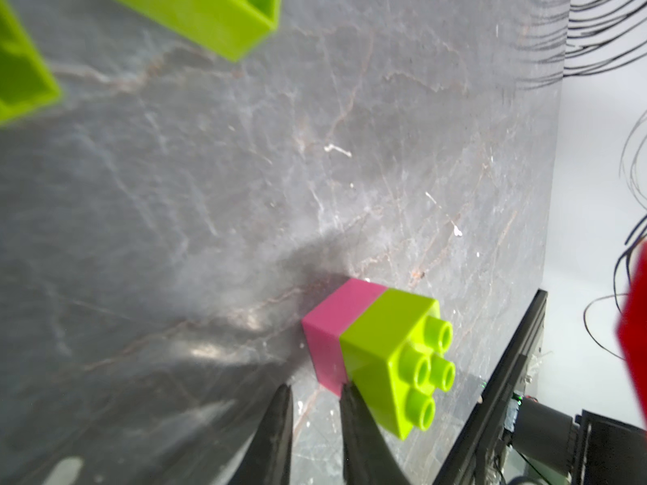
Operator: Range to pixel (259, 415)? A rough figure will do. Tell me briefly.
Robot: That's 9 cm.
Operator: depth of pixel (191, 63)
A rough figure will do. Tell me briefly.
Robot: About 7 cm.
Operator: Estimate the distance from the camera to pixel (397, 90). A rough figure will do. Tell me briefly.
Robot: 13 cm or so.
Operator: How far does pixel (314, 237) lie from the point of view of this shot? A rough figure will do. Tell me briefly.
Robot: It's about 10 cm away.
Operator: camera to pixel (111, 273) distance pls
A rough figure will do. Tell me briefly.
Robot: The camera is 6 cm from pixel (111, 273).
